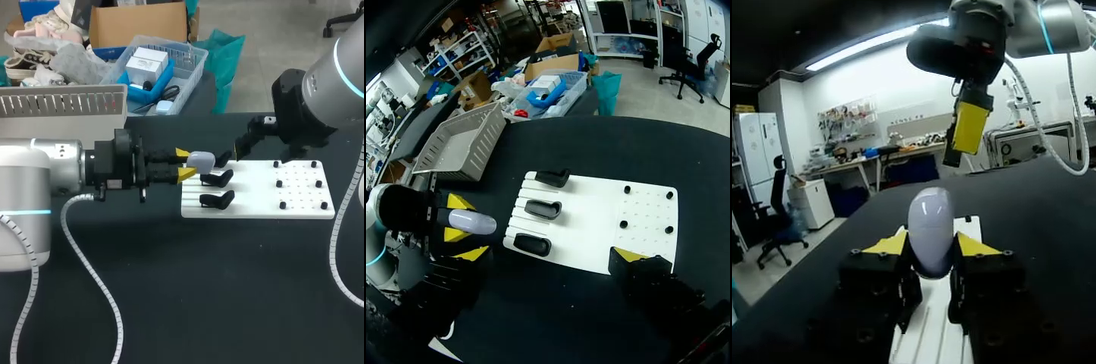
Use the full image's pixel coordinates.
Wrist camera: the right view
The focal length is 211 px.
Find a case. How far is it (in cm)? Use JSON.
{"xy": [931, 228], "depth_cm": 9.2}
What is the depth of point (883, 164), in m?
2.85
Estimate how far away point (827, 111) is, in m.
3.36
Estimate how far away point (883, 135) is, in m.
3.28
